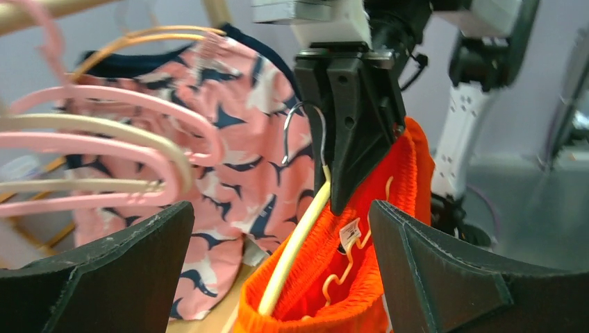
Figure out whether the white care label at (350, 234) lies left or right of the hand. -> The answer is right.
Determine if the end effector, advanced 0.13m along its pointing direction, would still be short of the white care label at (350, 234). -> no
